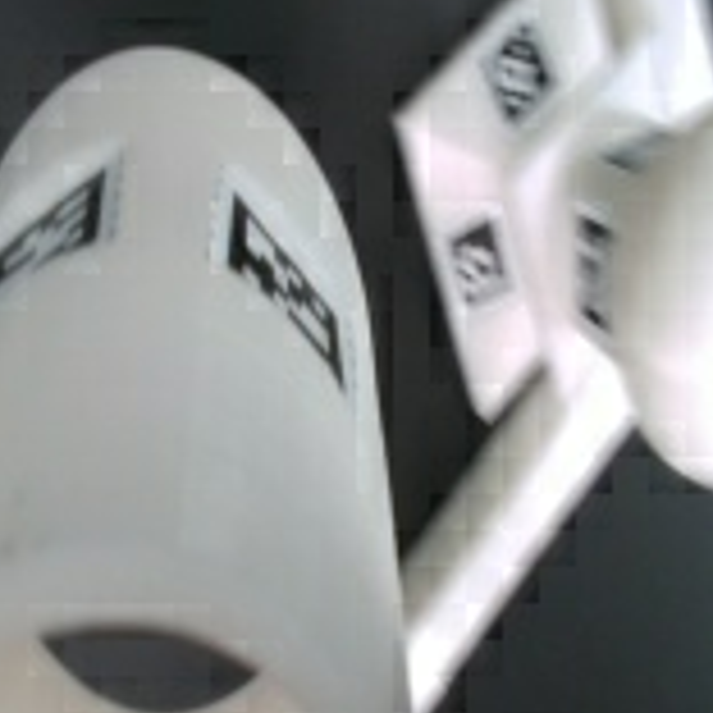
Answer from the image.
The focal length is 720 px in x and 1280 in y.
Q1. Need depth of the spot at pixel (537, 354) from the camera.
A1. 31.8 cm

Q2. The spot at pixel (6, 75) and the spot at pixel (537, 354): distance?
A2. 21.8 cm

Q3. Give an estimate of the distance between the spot at pixel (473, 445) and the spot at pixel (646, 687).
A3. 13.3 cm

Q4. need distance the spot at pixel (546, 390) to the spot at pixel (454, 372)
A4. 4.1 cm

Q5. How far does the spot at pixel (546, 390) lie from the point of view of this shot?
A5. 32.1 cm

